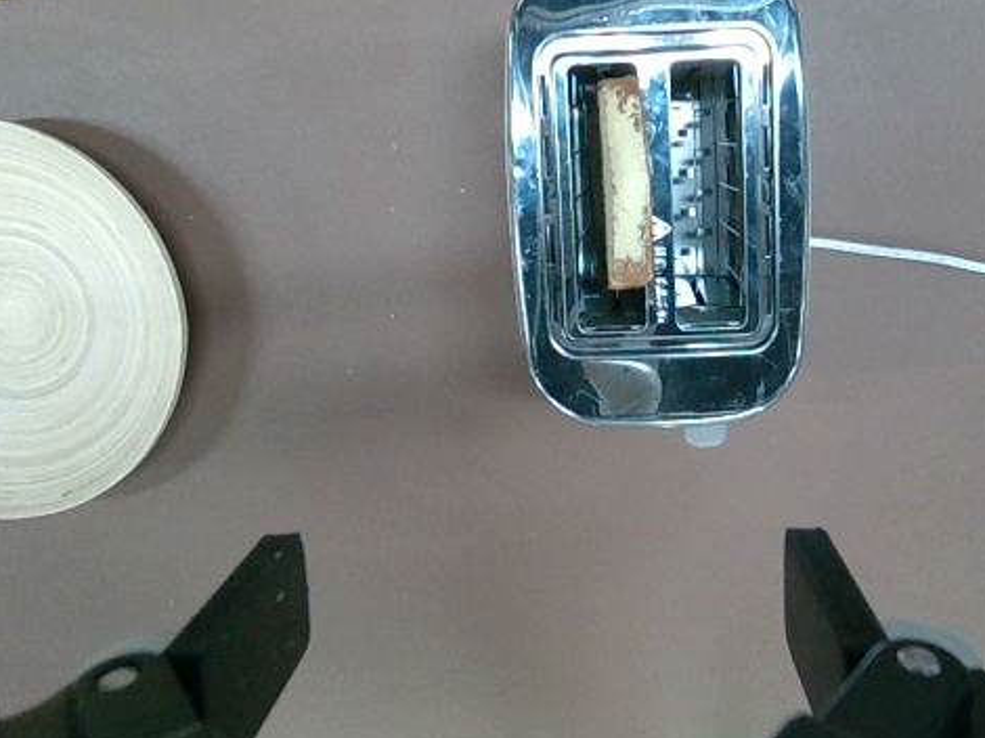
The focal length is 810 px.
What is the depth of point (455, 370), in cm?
62.6
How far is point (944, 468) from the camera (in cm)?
62.0
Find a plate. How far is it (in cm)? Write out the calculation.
Location: (53, 290)
Edge pixels: (55, 139), (55, 510)
Size in the image = 510 - 139 = 371 px
True size ≈ 28.1 cm
Depth = focal length · true size / size in the image = 810 · 28.1 / 371 = 61.4 cm
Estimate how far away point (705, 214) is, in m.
0.457
